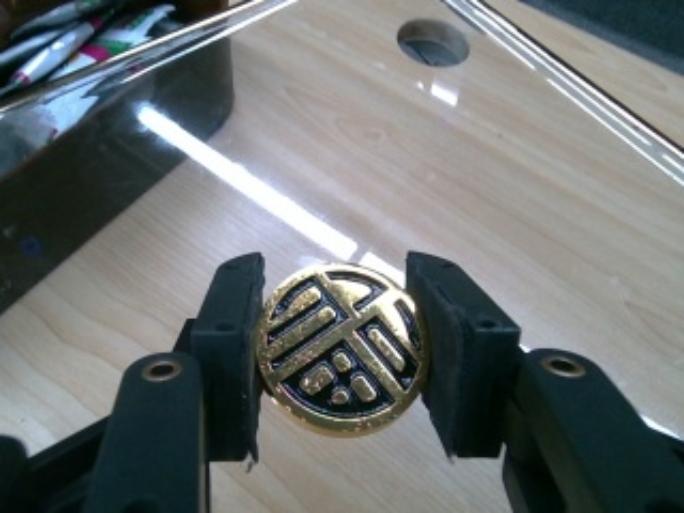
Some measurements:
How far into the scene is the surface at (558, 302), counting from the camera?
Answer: Approximately 24cm.
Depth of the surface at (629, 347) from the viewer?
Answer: Approximately 23cm.
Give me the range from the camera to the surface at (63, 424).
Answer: Approximately 18cm.
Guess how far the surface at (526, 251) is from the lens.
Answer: Approximately 25cm.
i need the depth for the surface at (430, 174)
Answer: Approximately 27cm.
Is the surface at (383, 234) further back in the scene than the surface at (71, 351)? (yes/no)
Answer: Yes.
